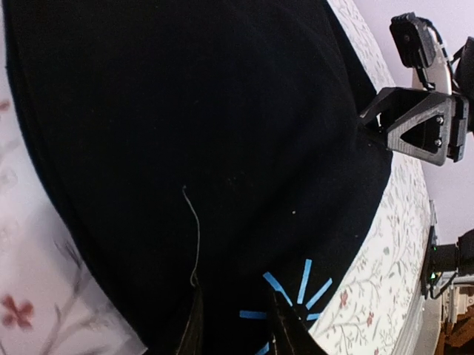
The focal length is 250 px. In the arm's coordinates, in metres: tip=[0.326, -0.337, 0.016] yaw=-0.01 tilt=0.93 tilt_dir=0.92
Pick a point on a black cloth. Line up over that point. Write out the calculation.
Black cloth: pixel (227, 99)
Spot straight below the gripper: (213, 295)
Offset right in the image ≈ 0.008 m
Offset up in the image ≈ 0.102 m
Image right, in the arm's axes = (cos(yaw), sin(yaw)) = (cos(-0.01), sin(-0.01)) = (1.000, -0.010)
Image up, in the arm's axes = (-sin(yaw), cos(yaw)) = (0.010, 1.000)
Move = offset right × image right + offset up × image up = 0.008 × (1.000, -0.010) + 0.102 × (0.010, 1.000) = (0.009, 0.102) m
New position = tip + move = (0.326, -0.337) + (0.009, 0.102) = (0.335, -0.235) m
Distance to move = √(0.009² + 0.102²) = 0.102 m
Lined up before the move (within 0.02 m)? 0.102 ≥ 0.02, so no
